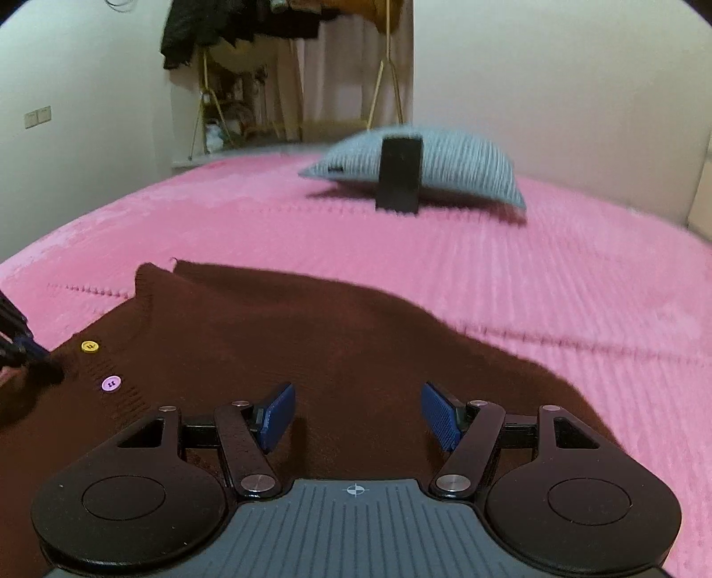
Between the clothes rack and the point at (256, 84), which is at greater depth? Answer in a sentence.
Answer:
As for the clothes rack and the point at (256, 84), the farther away is the point at (256, 84).
Locate the yellow button with one point.
Answer:
(90, 346)
Camera distance of the point at (516, 134)? Measure in metres. Answer in a sentence.
Answer:
From the lens, the point at (516, 134) is about 0.902 m away.
Distance between the grey striped pillow located at (467, 169) and the point at (506, 402) please
Measure in metres. Answer in a sentence.
Answer:
The grey striped pillow located at (467, 169) and the point at (506, 402) are 0.466 m apart.
